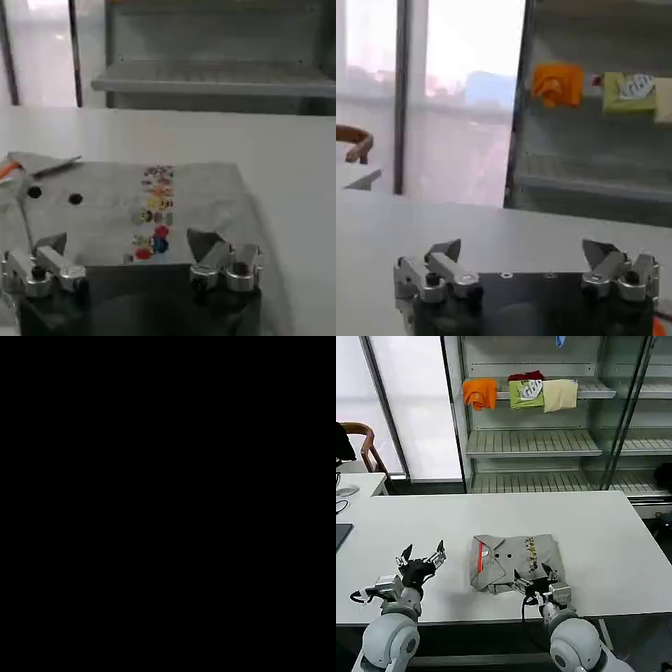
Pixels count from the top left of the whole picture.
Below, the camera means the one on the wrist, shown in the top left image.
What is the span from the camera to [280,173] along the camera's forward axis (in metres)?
0.415

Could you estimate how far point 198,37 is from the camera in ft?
4.635

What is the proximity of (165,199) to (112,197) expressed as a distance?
0.159 feet

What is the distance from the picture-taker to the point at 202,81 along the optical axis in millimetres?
1152

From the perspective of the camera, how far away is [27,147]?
45.5cm

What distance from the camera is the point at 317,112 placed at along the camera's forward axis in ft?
4.697

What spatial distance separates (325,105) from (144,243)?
132.9 centimetres

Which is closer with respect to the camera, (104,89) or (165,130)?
(165,130)

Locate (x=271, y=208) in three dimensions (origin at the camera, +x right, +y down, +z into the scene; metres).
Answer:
(0.108, 0.043, 0.343)

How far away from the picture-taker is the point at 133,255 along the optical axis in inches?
9.38

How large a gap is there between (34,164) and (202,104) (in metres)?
1.263

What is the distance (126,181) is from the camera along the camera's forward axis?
0.307 meters

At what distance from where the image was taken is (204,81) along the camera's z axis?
45.33 inches

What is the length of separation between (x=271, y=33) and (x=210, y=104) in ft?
1.244

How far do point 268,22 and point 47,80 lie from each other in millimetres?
1211

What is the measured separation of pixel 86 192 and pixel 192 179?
10.7cm

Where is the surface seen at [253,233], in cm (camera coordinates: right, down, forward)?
(6.6, 5.2, 25.3)

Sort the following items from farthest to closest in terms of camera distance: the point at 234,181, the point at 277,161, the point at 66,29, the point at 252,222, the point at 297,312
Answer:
the point at 66,29, the point at 277,161, the point at 234,181, the point at 252,222, the point at 297,312

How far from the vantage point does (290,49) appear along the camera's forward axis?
1.418 metres

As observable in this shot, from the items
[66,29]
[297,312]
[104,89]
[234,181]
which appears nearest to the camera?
[297,312]

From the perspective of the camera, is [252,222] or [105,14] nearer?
[252,222]

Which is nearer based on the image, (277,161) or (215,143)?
(277,161)

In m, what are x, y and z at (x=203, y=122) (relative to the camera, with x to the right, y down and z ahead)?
(0.062, -0.083, 0.579)
